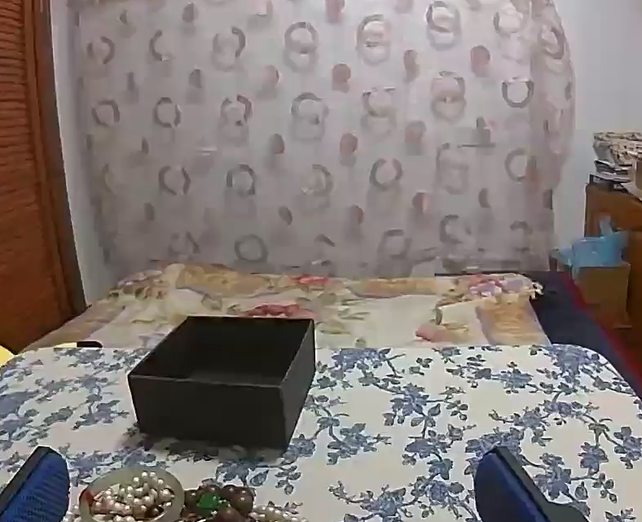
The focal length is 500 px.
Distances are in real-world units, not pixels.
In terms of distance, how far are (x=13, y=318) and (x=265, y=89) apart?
1.467m

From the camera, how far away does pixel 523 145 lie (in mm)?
2092

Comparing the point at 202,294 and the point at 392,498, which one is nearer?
the point at 392,498

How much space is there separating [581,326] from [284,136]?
59.13 inches

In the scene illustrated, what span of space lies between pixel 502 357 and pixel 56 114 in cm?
228.7

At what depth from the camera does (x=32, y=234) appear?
127.1 cm

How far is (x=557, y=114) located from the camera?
2.040m

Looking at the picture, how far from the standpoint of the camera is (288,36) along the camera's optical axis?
2.083 metres

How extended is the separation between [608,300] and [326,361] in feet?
5.472

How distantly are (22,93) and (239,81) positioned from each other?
1.101 meters

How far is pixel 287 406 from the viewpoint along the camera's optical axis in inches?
14.26

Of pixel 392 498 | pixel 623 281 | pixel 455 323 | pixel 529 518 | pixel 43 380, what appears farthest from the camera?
pixel 623 281

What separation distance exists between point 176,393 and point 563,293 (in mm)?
1321

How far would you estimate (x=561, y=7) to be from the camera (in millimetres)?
1938

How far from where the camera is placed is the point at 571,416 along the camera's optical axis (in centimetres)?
37.5

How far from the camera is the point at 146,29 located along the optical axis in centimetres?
208.8

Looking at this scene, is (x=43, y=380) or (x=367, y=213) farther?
(x=367, y=213)

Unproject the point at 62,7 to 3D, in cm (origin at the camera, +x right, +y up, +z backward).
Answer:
(-125.1, 132.4, -206.0)

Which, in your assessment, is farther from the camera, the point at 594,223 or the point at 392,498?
the point at 594,223

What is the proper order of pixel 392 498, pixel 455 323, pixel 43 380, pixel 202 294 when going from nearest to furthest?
pixel 392 498, pixel 43 380, pixel 455 323, pixel 202 294

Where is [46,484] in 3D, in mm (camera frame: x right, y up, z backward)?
(-59, -48, -89)

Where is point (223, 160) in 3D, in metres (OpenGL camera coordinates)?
(-0.436, 0.466, -2.238)

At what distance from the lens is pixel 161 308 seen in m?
1.372
